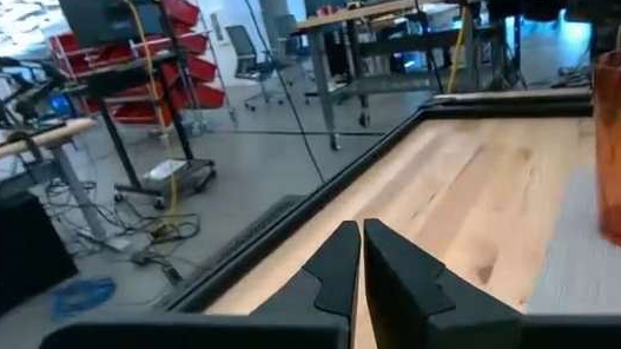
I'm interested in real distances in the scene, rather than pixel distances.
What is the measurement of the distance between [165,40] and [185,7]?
126.6 cm

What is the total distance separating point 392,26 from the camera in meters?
3.040

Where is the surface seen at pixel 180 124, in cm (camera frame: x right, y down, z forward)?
(-108.3, -42.1, 324.7)

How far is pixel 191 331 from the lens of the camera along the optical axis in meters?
0.035

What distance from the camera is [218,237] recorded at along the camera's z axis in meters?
2.248

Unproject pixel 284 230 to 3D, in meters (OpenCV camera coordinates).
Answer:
(-0.031, 0.069, 0.473)

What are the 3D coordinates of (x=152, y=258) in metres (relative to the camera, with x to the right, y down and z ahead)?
(-0.881, 0.472, 2.173)

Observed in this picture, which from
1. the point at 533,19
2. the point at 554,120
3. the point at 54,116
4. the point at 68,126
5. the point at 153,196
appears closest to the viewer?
the point at 533,19

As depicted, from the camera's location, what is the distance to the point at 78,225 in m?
2.507

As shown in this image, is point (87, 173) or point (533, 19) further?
point (87, 173)

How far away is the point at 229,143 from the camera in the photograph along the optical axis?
156.67 inches

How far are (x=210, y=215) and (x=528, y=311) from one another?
7.888 feet

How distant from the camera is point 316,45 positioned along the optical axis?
2.973m

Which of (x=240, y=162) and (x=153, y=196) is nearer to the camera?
(x=153, y=196)

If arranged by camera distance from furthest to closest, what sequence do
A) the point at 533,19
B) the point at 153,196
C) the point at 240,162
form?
1. the point at 240,162
2. the point at 153,196
3. the point at 533,19

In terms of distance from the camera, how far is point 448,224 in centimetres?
41.9

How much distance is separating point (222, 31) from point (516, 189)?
475.5 cm

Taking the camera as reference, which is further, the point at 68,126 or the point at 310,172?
the point at 310,172

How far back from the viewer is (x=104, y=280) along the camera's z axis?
212.6 centimetres

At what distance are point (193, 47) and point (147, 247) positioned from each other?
2.486 m

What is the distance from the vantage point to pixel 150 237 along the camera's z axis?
2.424m

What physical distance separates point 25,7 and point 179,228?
93.83 inches

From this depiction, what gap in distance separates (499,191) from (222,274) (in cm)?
33.8
